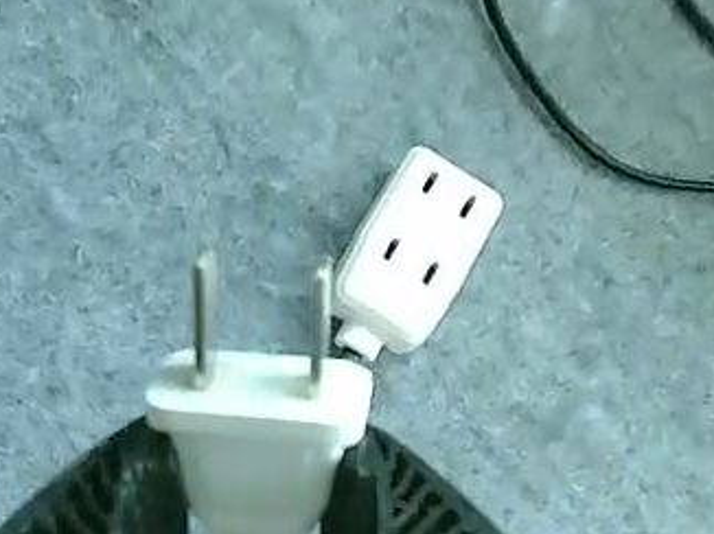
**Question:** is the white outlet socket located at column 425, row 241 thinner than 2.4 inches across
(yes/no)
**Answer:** Yes.

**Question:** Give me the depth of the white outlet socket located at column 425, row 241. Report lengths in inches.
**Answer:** 10.1

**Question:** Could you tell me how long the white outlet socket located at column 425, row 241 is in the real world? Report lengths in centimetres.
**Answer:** 4.9

